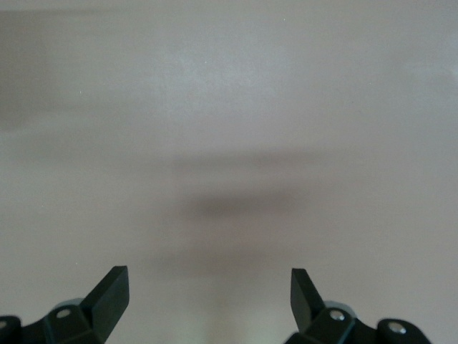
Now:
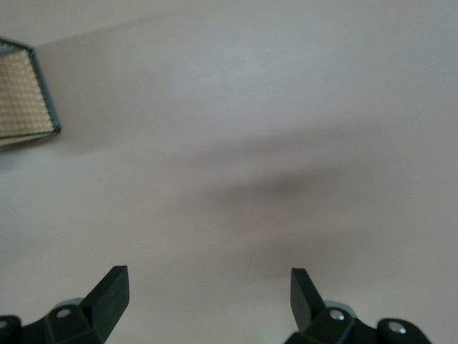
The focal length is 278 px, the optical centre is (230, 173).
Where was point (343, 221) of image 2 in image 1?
[257, 231]
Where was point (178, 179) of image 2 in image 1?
[104, 172]
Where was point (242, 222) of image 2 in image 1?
[163, 222]
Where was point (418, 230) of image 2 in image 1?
[322, 247]
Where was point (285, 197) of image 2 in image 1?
[206, 203]
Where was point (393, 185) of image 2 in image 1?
[303, 204]
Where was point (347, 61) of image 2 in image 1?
[274, 87]
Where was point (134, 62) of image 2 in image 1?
[73, 51]
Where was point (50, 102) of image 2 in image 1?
out of view
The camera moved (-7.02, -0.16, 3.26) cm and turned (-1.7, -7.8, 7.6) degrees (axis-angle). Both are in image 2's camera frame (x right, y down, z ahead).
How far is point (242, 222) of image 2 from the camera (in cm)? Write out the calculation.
In image 1: (163, 222)
Lens distortion: small
Corrected for the turn = (163, 222) rotated by (1.7, 7.8, -7.6) degrees = (208, 218)
Parallax in x = 208 - 242 = -34 px
Pixels from centre = 208 - 230 = -22 px
Depth = (focal length * move right - pixels from centre * move ahead) / parallax = (278 * (-7.02) - (-22) * 3.26) / (-34) = (-1951.56 - (-71.72)) / (-34) = -1879.84 / (-34) = 55.3 cm
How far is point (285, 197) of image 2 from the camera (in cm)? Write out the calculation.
In image 1: (206, 203)
Lens distortion: small
Corrected for the turn = (206, 203) rotated by (1.7, 7.8, -7.6) degrees = (247, 195)
Parallax in x = 247 - 285 = -38 px
Pixels from centre = 247 - 230 = 17 px
Depth = (focal length * move right - pixels from centre * move ahead) / parallax = (278 * (-7.02) - 17 * 3.26) / (-38) = (-1951.56 - 55.42) / (-38) = -2006.98 / (-38) = 52.8 cm
